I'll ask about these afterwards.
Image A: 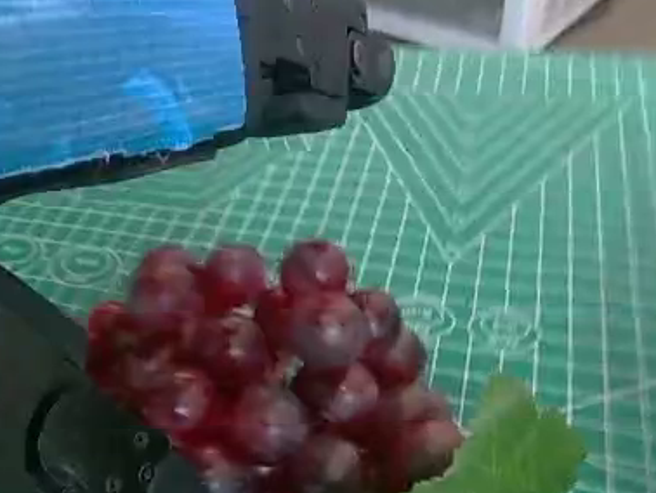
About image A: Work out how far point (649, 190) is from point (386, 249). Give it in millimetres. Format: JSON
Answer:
{"value_mm": 99}
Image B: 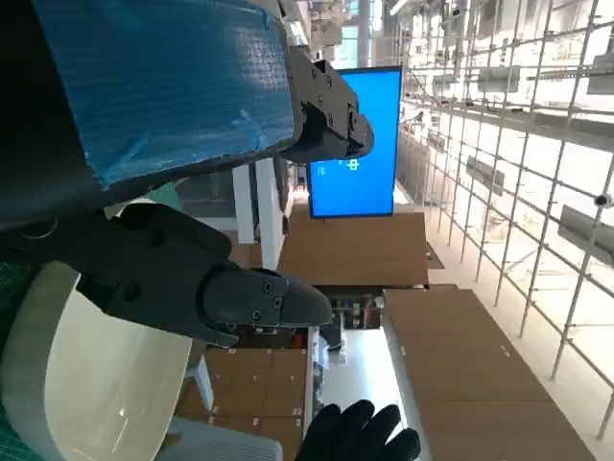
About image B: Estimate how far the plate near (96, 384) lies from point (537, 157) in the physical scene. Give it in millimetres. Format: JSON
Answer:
{"value_mm": 4241}
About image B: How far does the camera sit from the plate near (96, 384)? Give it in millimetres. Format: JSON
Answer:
{"value_mm": 346}
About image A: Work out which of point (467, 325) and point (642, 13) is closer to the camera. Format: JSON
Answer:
{"value": "point (467, 325)"}
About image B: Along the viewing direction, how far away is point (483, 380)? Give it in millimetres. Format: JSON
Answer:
{"value_mm": 2502}
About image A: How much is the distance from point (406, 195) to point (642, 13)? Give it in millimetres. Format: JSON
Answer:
{"value_mm": 1737}
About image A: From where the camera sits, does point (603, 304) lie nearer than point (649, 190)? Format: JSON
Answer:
{"value": true}
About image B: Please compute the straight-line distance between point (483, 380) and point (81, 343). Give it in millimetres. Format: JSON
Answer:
{"value_mm": 2731}
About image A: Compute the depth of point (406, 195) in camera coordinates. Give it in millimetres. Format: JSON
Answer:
{"value_mm": 265}
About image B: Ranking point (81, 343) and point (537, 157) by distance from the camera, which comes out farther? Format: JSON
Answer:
{"value": "point (537, 157)"}
